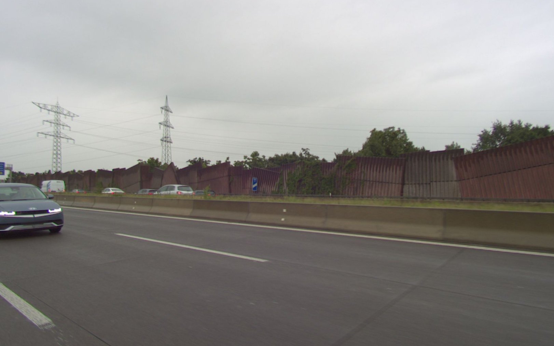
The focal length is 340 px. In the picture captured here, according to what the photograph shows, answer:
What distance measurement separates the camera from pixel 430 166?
29.6 m

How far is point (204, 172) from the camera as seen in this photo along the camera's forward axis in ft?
155

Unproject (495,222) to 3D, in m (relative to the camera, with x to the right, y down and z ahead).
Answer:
(5.23, 1.17, 8.50)

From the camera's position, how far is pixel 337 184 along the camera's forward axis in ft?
113

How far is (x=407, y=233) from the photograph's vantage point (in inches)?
376

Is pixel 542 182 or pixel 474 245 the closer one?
pixel 474 245

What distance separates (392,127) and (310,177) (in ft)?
43.1

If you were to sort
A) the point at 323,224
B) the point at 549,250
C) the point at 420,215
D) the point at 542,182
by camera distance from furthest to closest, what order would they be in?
the point at 542,182
the point at 323,224
the point at 420,215
the point at 549,250

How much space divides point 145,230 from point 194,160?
48.2 metres

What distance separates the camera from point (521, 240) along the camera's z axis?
8052mm

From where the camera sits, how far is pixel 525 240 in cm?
802

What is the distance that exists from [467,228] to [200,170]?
138 feet

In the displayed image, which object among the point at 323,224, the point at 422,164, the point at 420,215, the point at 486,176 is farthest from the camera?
the point at 422,164

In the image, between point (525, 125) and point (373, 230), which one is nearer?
point (373, 230)

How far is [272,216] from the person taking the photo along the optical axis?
12613mm

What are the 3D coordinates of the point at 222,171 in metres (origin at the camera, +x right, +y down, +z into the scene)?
(-7.31, -0.19, 45.10)

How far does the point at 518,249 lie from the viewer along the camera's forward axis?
7915mm

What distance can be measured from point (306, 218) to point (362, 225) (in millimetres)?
2028

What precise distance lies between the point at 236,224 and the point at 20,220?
24.8 ft

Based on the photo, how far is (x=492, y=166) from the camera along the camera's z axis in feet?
88.3

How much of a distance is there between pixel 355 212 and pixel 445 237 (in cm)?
259

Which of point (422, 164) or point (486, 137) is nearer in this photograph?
point (422, 164)

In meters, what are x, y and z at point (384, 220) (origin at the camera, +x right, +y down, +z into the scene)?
(3.12, 1.36, 10.07)
